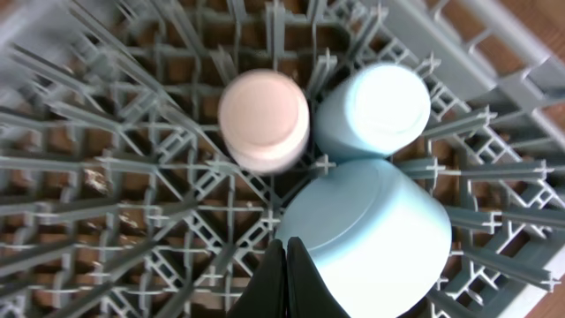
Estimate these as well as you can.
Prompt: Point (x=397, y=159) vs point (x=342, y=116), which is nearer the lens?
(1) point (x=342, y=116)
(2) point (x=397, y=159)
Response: 1

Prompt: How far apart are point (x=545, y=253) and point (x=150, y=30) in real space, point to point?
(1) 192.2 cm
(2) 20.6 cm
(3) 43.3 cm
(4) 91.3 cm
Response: 3

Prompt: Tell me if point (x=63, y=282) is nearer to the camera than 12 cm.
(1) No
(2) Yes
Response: 1

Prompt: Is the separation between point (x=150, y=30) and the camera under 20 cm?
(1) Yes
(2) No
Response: 2

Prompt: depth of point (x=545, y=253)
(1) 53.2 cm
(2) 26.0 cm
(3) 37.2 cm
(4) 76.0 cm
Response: 2

